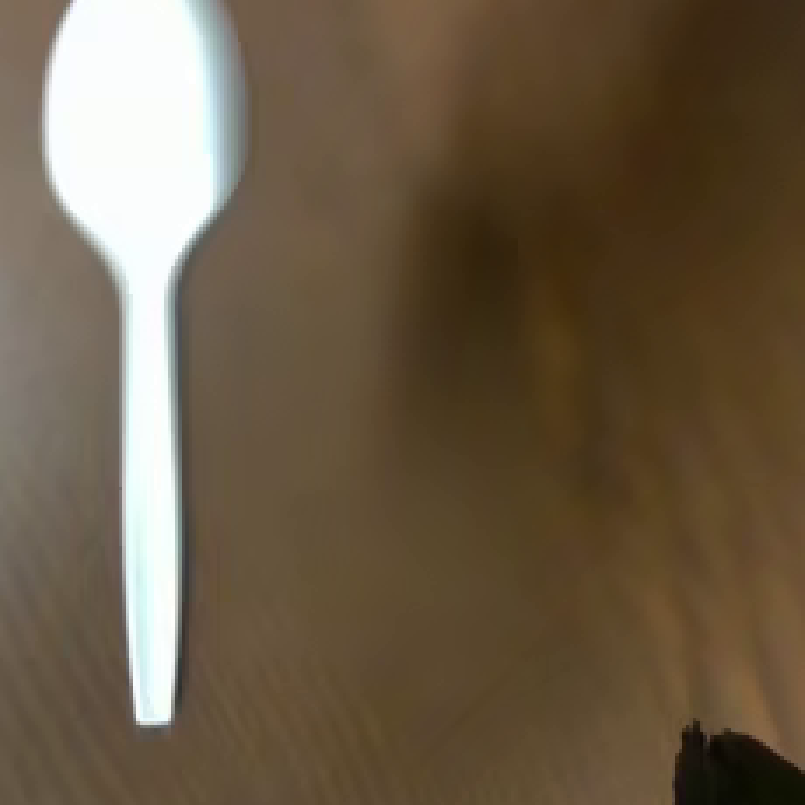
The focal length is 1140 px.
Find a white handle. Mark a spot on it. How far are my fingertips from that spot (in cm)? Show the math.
Where the fingertips would meet: pixel (291, 796), depth ≈ 9.5 cm
White handle: pixel (148, 299), depth ≈ 24.8 cm
Ahead = object depth − fingertip depth = 24.8 − 9.5 = 15.3 cm
Right of the fingertips ≈ -3.3 cm
Down from the fingertips ≈ -5.4 cm
Total distance = √(ahead² + right² + down²) = √(15.3² + (-3.3)² + (-5.4)²) = 16.6 cm
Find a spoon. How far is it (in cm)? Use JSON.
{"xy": [141, 71], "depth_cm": 23.9}
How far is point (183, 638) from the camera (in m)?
0.263
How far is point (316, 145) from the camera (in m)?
0.250
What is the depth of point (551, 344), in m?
0.265
